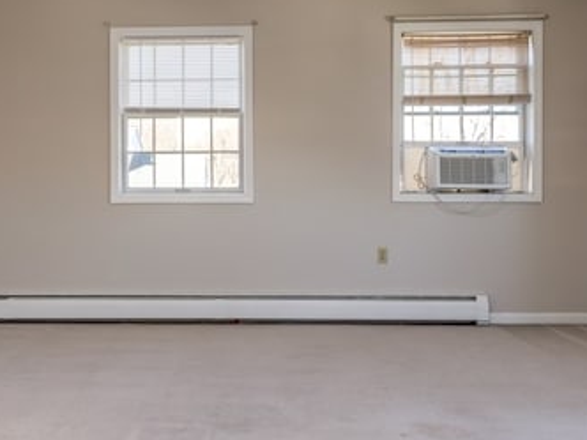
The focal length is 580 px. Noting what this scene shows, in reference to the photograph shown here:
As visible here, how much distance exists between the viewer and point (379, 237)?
436 cm

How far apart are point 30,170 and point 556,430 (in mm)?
3533

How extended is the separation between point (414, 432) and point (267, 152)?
2.23 m

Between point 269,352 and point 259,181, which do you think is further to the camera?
point 259,181

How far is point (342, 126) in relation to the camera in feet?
14.0

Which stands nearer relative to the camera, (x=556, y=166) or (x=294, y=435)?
(x=294, y=435)

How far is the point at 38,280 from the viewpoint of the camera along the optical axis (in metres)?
4.11

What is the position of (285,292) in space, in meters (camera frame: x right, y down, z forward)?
(-0.08, 0.52, 4.30)

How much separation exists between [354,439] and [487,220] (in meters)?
2.39

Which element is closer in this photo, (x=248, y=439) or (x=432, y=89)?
(x=248, y=439)

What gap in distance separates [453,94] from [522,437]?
2.49 metres

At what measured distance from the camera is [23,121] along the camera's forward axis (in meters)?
4.01

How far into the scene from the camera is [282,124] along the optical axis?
13.8 ft

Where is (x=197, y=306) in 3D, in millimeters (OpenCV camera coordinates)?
(-707, 619, 4180)

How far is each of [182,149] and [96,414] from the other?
2.15m

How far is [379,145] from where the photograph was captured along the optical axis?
4295mm

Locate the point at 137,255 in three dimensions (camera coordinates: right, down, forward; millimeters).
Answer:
(-1162, 260, 4188)

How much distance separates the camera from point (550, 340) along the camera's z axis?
4.08 metres

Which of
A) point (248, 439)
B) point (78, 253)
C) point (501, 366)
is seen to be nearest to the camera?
point (248, 439)

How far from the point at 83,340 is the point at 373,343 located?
186 cm

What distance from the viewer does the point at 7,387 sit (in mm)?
2856

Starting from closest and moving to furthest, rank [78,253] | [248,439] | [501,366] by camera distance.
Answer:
[248,439] < [501,366] < [78,253]

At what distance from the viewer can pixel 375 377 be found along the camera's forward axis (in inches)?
128
